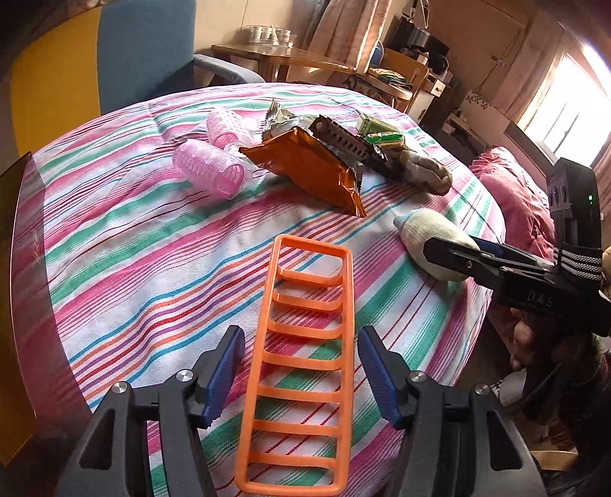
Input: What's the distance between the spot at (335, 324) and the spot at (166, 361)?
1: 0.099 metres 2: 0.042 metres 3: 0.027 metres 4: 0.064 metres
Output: 1
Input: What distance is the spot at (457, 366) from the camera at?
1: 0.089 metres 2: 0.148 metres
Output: 2
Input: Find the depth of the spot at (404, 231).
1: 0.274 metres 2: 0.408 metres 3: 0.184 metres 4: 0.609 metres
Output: 3
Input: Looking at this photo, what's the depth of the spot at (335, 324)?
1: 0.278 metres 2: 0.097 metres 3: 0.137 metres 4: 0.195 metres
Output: 3
